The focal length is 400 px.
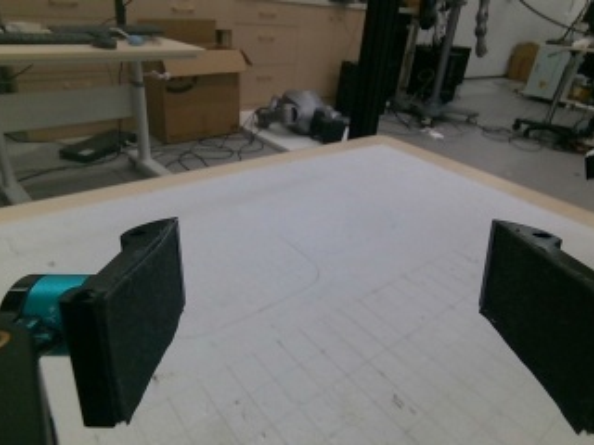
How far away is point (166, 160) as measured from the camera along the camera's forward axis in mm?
2176

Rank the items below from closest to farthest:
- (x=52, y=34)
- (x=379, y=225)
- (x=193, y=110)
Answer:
(x=379, y=225)
(x=52, y=34)
(x=193, y=110)

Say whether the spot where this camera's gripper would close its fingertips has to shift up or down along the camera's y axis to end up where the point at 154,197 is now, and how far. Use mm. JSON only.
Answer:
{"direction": "up", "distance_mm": 35}

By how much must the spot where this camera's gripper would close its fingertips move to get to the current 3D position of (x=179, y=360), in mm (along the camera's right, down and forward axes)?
(-83, 80, 140)

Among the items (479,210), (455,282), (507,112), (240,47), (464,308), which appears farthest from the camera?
(507,112)

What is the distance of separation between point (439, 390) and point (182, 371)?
0.523 feet

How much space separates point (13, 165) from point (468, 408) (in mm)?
2313

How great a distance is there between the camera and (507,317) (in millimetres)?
94

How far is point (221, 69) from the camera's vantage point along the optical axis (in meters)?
2.369

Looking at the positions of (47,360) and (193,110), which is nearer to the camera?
(47,360)

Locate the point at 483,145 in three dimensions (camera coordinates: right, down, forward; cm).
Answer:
(133.7, -55.3, 289.0)

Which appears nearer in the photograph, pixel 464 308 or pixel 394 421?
pixel 394 421

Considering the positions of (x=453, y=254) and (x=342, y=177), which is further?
(x=342, y=177)

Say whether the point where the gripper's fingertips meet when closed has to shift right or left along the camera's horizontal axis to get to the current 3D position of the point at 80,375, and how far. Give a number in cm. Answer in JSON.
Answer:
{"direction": "left", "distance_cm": 4.5}

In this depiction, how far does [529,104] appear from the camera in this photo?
14.006 feet

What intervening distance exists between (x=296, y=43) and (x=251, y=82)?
0.477 metres

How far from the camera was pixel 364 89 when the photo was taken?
146.2 cm

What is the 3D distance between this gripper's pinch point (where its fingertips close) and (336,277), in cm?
23.6

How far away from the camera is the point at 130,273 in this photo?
0.073 meters

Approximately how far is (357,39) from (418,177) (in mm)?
3218

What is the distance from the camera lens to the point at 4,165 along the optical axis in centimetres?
156.9

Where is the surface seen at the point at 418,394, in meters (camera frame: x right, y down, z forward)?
(0.075, 0.106, 0.247)

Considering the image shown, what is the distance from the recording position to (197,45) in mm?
2536

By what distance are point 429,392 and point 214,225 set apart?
0.247 m

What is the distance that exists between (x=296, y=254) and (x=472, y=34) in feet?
14.134

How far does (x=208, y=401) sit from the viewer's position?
0.757 feet

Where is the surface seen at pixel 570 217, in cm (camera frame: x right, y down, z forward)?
(33.7, -0.6, 49.6)
